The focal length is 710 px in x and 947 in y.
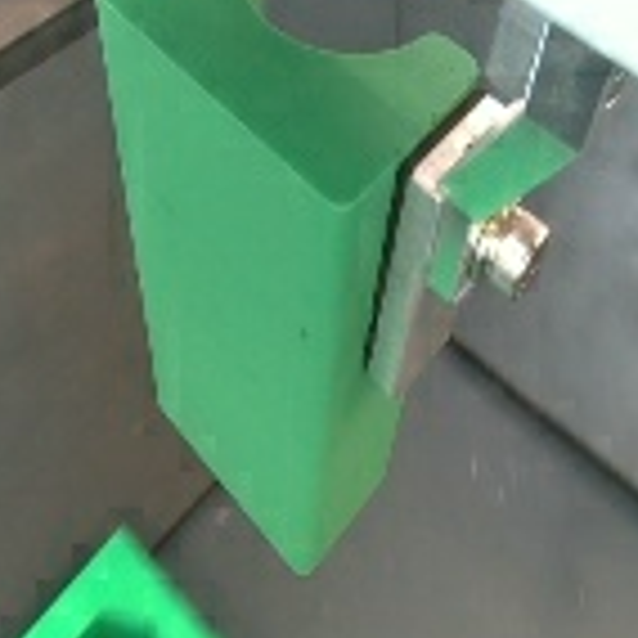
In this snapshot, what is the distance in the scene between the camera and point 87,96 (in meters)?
0.383

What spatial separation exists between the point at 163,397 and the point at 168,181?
0.244 ft

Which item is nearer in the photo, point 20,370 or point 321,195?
point 321,195

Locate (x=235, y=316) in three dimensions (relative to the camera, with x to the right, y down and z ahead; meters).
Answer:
(-0.018, 0.000, 0.151)

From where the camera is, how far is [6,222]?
353mm

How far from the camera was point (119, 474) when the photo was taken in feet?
1.268

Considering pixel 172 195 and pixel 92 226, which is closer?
pixel 172 195

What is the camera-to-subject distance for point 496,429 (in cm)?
47.5

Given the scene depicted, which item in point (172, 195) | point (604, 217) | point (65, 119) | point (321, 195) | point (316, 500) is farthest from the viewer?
point (604, 217)

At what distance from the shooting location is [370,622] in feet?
1.307

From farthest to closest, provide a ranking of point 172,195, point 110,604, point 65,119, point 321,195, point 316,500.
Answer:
point 65,119, point 110,604, point 316,500, point 172,195, point 321,195

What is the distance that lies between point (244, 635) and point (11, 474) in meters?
0.144

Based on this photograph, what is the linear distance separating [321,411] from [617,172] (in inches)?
14.92

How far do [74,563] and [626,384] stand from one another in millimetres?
341

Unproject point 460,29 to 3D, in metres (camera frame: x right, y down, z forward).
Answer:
(0.099, -0.154, 0.523)

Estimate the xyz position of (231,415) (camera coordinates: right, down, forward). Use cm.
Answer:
(-2.2, 1.8, 17.7)

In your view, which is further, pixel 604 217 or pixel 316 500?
pixel 604 217

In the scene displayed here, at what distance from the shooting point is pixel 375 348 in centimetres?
14.2

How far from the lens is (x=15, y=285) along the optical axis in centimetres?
35.4

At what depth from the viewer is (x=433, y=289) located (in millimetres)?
126

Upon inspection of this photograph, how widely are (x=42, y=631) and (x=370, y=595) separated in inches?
7.22

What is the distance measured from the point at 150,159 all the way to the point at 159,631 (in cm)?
23.7

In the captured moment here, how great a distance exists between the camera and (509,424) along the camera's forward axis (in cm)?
47.9
